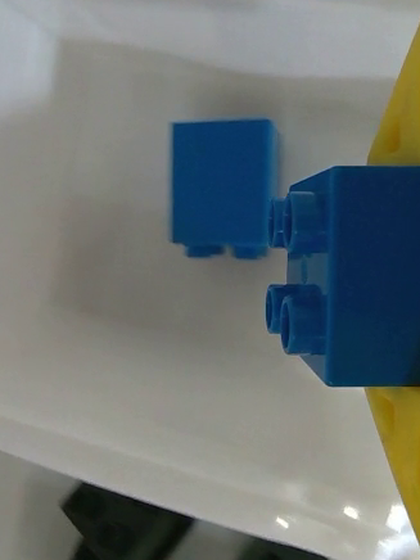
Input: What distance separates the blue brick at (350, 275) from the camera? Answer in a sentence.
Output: The z-distance from the camera to the blue brick at (350, 275) is 7 cm.
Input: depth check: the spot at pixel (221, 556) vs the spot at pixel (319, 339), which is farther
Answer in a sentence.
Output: In this photo, of the spot at pixel (221, 556) and the spot at pixel (319, 339), the more distant one is the spot at pixel (221, 556).
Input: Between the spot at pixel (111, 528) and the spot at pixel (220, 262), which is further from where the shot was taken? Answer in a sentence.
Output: As for the spot at pixel (220, 262) and the spot at pixel (111, 528), the farther away is the spot at pixel (220, 262).
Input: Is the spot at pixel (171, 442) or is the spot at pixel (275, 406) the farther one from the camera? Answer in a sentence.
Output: Of the spot at pixel (171, 442) and the spot at pixel (275, 406), the camera is farther from the spot at pixel (275, 406).
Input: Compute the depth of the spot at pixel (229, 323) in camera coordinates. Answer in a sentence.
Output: Relative to the camera, the spot at pixel (229, 323) sits at a depth of 20 cm.
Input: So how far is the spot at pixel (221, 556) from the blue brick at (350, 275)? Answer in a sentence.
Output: Going straight from the spot at pixel (221, 556) to the blue brick at (350, 275) covers 18 cm.
